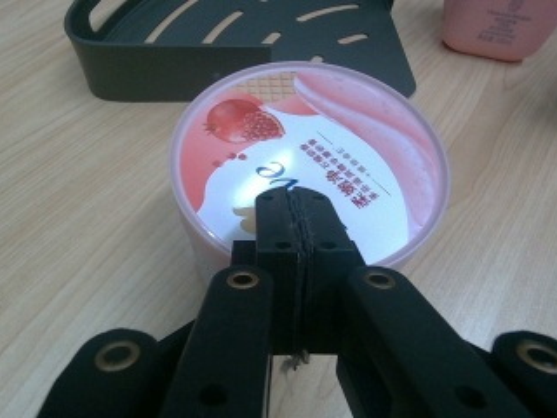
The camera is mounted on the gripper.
Query: Report the depth value at the fruit-printed lid @ [338, 148]. Give it in cm.
Result: 12.6 cm.
Query: Does the point at [422, 270] fall at a range of less than 40 cm from the camera?
Result: Yes.
Query: Depth to the point at [477, 155], please. Give it in cm.
Result: 23.0 cm.
Query: Now find how far the point at [446, 56] is from the fruit-printed lid @ [338, 148]. Give it in cm.
Result: 20.7 cm.
